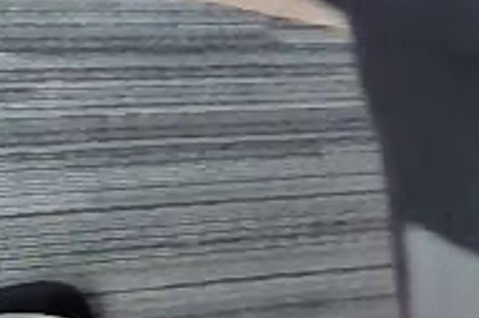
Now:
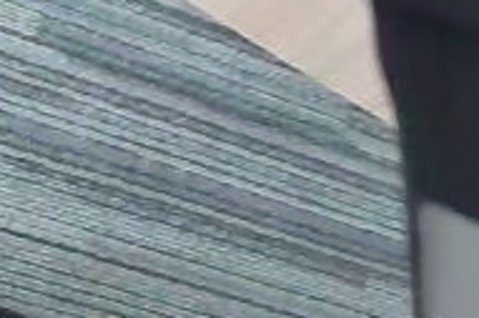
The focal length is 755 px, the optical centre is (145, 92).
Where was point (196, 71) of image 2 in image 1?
[129, 26]
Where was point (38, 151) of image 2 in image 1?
[24, 142]
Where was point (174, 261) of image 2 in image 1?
[164, 190]
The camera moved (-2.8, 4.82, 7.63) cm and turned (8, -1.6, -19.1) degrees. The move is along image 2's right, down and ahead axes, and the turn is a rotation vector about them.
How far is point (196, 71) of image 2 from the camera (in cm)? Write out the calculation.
Same point in image 1: (129, 26)
Lens distortion: small
Corrected for the turn = (129, 26) rotated by (-8, 1.6, 19.1) degrees = (155, 132)
Disparity in y = 132 − 71 = 61 px
Pixels from centre = 132 − 92 = 40 px
Depth = (focal length × move down − pixels from centre × move ahead) / disparity = (755 × 4.82 − 40 × 7.63) / 61 = (3639.1 − 305.2) / 61 = 3333.9 / 61 = 54.7 cm
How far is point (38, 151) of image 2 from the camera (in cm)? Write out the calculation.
Same point in image 1: (24, 142)
Lens distortion: small
Corrected for the turn = (24, 142) rotated by (-8, 1.6, 19.1) degrees = (16, 207)
Disparity in y = 207 − 151 = 56 px
Pixels from centre = 207 − 92 = 115 px
Depth = (focal length × move down − pixels from centre × move ahead) / disparity = (755 × 4.82 − 115 × 7.63) / 56 = (3639.1 − 877.45) / 56 = 2761.65 / 56 = 49.3 cm
